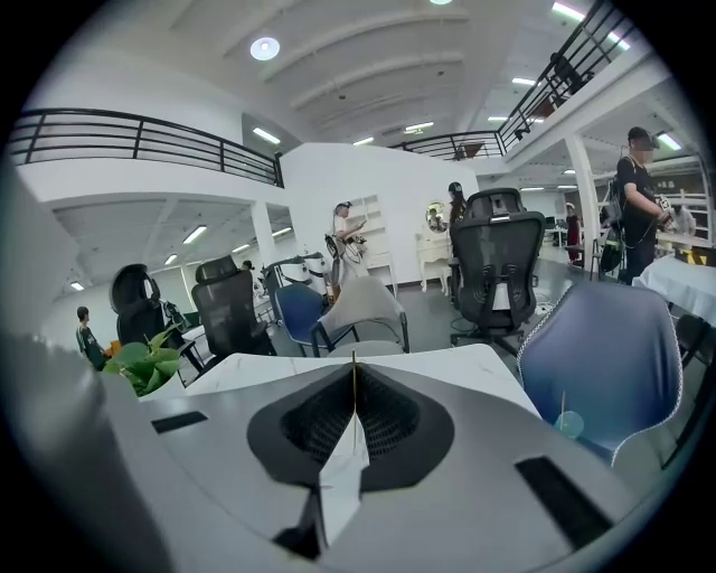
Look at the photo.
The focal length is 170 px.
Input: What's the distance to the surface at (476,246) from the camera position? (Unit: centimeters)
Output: I'd say 80.1cm.
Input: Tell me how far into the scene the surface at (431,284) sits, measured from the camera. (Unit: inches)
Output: Looks like 118.7in.
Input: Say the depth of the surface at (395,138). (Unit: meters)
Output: 5.666m or so.
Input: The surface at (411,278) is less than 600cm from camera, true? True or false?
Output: True.
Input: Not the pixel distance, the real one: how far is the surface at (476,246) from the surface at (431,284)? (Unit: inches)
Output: I'd say 92.2in.
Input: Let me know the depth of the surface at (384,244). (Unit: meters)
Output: Estimated at 3.047m.
